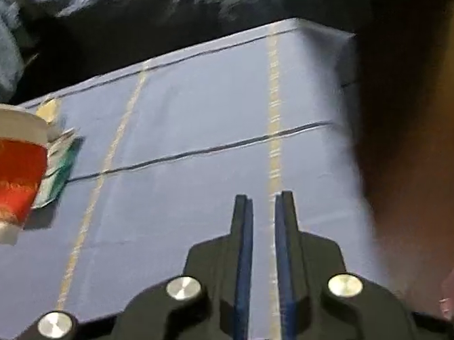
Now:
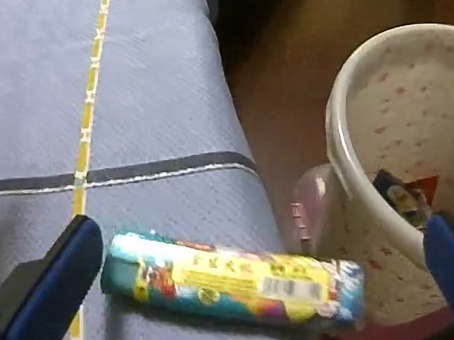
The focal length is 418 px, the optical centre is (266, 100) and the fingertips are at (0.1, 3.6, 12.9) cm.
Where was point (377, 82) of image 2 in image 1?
out of view
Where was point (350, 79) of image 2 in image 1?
out of view
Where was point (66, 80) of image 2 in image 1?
[253, 263]
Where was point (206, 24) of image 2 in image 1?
[360, 207]
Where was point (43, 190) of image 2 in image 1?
out of view
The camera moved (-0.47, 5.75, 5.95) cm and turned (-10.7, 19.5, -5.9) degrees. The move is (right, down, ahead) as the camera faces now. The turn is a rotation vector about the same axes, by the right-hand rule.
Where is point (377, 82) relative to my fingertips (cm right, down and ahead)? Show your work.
Same point in image 1: out of view, so can't triangulate
Estimated depth: about 35.3 cm
Right of the camera: about 9.6 cm
Down from the camera: about -1.6 cm
From the fingertips = (right, down, depth) - fingertips = (9.6, -1.6, 35.3) - (0.1, 3.6, 12.9) = (9.5, -5.2, 22.4) cm
Between the fingers? no
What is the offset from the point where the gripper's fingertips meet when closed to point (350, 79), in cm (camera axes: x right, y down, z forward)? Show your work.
Same point in image 1: out of view, so can't triangulate
Estimated depth: about 29.1 cm
Right of the camera: about 6.0 cm
Down from the camera: about -1.5 cm
From the fingertips = (right, down, depth) - fingertips = (6.0, -1.5, 29.1) - (0.1, 3.6, 12.9) = (5.9, -5.1, 16.2) cm
Between the fingers? no
